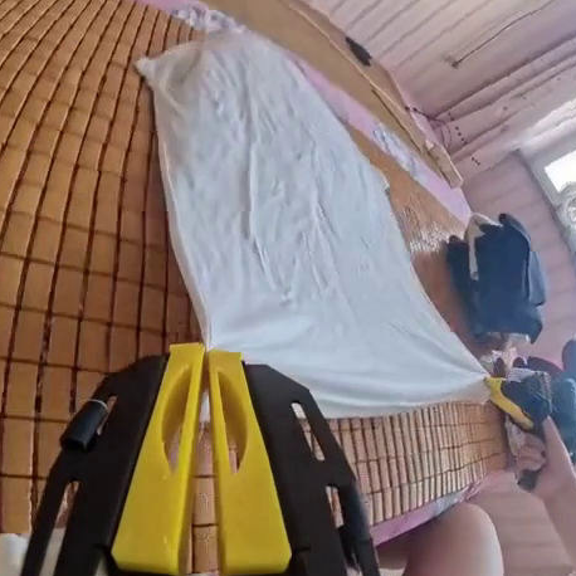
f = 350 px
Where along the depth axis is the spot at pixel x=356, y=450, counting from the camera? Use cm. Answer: About 41 cm.
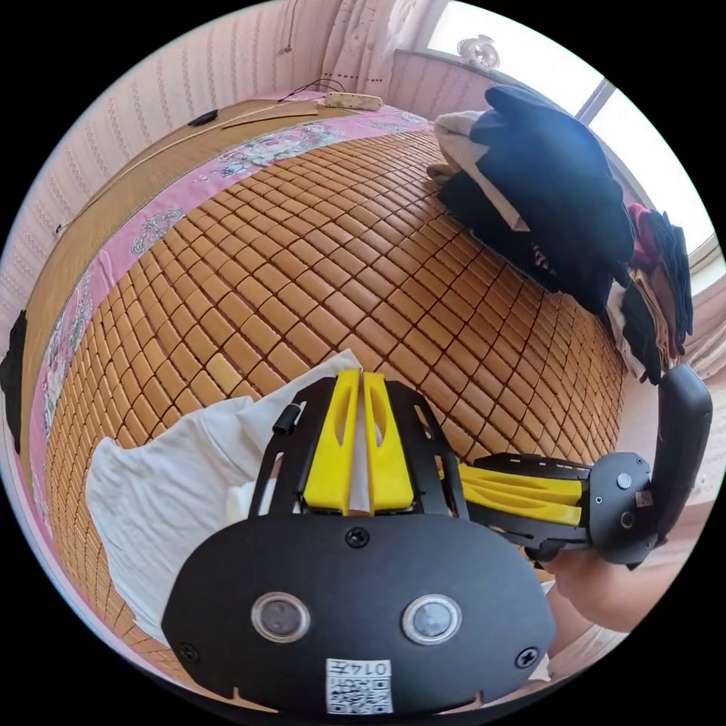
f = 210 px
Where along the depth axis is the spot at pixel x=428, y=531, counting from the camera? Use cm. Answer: About 5 cm.
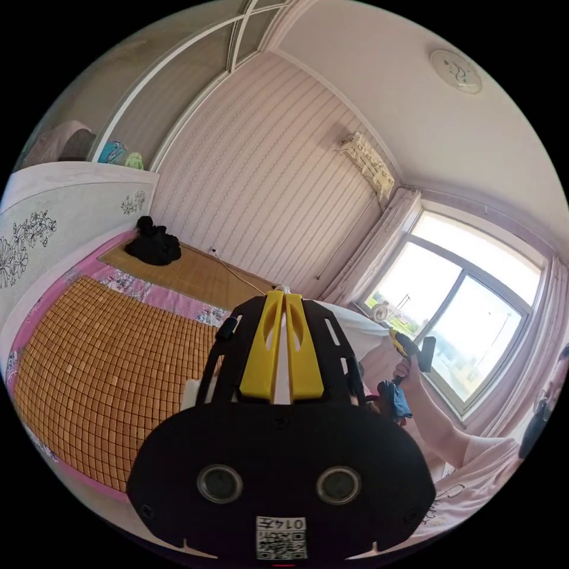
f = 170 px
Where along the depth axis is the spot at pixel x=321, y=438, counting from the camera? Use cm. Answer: About 4 cm.
